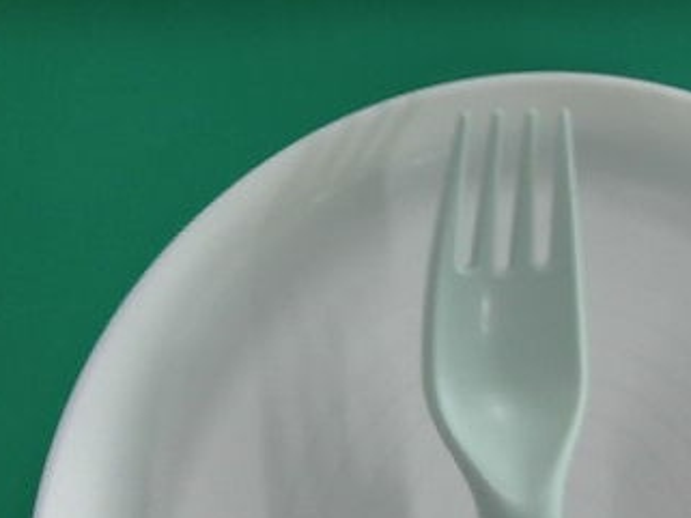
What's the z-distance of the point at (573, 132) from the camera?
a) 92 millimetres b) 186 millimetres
b
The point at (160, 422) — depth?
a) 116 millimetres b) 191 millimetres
b
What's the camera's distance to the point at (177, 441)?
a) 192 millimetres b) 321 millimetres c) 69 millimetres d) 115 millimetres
a
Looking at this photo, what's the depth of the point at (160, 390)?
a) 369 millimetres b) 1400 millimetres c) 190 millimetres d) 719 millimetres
c
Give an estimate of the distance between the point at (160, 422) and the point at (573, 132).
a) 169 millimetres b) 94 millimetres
b
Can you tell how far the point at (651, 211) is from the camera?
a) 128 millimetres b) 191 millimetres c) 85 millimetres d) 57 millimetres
b
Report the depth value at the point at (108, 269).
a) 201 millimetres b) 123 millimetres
a
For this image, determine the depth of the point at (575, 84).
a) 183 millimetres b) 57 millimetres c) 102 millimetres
a
